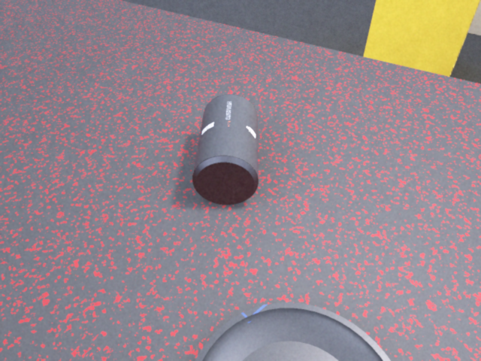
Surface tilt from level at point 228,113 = 0 deg
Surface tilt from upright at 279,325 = 62 deg
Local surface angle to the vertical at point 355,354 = 62 deg
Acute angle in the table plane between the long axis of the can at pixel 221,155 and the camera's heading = 1 deg
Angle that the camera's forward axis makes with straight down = 48 deg
